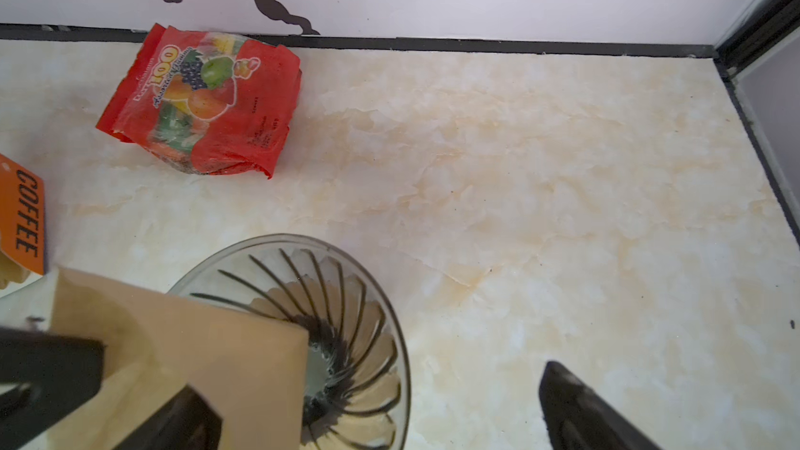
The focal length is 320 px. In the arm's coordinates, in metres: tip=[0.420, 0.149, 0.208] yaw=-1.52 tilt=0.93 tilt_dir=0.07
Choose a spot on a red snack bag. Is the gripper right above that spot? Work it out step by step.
Red snack bag: pixel (204, 100)
Spot straight below the gripper: (379, 378)
Offset right in the image: about -0.177 m
Offset up in the image: about 0.229 m
Image right, in the arm's axes = (cos(yaw), sin(yaw)) = (cos(-1.52), sin(-1.52)) = (0.051, -0.999)
Image up, in the arm's axes = (-sin(yaw), cos(yaw)) = (0.999, 0.051)
Move = offset right * image right + offset up * image up = -0.177 * (0.051, -0.999) + 0.229 * (0.999, 0.051) = (0.220, 0.189) m
New position = tip + move = (0.420, 0.149) + (0.220, 0.189) = (0.640, 0.338) m
Length of the move = sqrt(0.220^2 + 0.189^2) = 0.290 m
Lined up (within 0.02 m)? 0.290 >= 0.02, so no
